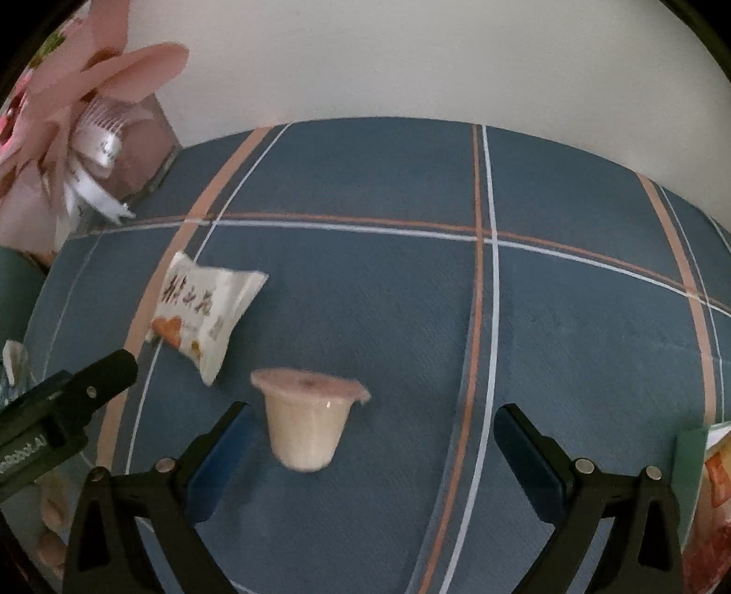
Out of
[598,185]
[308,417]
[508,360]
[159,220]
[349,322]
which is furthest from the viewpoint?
[159,220]

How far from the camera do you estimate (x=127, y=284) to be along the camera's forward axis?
0.623 ft

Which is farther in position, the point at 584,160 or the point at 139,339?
the point at 584,160

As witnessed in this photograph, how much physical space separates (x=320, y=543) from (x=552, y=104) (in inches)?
14.62

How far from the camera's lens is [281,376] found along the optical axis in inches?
4.43

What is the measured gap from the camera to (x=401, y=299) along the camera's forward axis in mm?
148

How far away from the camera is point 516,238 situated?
0.159m

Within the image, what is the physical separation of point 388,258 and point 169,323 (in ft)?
0.440

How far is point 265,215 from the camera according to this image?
0.637 ft

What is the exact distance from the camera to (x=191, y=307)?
14.3 centimetres

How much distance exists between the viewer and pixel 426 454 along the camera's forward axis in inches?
4.33

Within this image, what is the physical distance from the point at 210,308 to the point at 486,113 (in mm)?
284

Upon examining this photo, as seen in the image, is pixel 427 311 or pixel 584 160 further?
pixel 584 160

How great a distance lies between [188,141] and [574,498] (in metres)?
0.473

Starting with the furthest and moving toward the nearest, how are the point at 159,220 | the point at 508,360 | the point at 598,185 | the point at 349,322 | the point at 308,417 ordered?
the point at 159,220
the point at 598,185
the point at 349,322
the point at 508,360
the point at 308,417

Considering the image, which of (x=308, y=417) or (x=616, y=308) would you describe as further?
(x=616, y=308)

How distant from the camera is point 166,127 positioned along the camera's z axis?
264mm

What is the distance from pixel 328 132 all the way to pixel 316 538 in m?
0.309

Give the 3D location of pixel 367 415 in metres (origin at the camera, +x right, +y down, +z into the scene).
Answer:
(0.001, 0.053, 0.122)

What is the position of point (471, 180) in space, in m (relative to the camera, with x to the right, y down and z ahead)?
(0.076, -0.087, 0.188)

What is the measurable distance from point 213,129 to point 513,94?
0.341 meters

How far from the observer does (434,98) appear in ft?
0.729

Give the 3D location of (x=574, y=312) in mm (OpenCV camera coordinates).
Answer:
(118, 7, 131)
